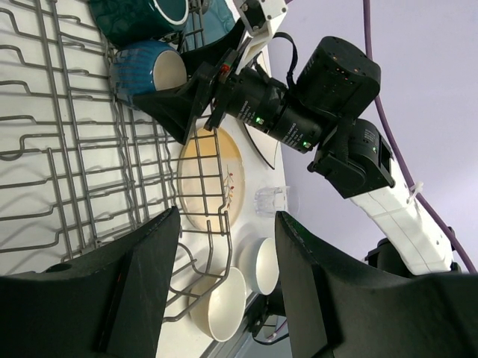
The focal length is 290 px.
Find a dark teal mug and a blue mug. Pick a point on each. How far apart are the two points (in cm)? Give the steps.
Dark teal mug: at (127, 22), depth ≈ 34.4 cm
Blue mug: at (148, 66), depth ≈ 32.9 cm
Offset across the image ≈ 6.7 cm
Depth offset = 34.4 − 32.9 = 1.5 cm
Straight-line distance = √(offset across the image² + depth offset²) = √(6.7² + 1.5²) = 6.9 cm
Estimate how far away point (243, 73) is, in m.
0.304
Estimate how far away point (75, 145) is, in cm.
33.3
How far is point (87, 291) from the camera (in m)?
0.061
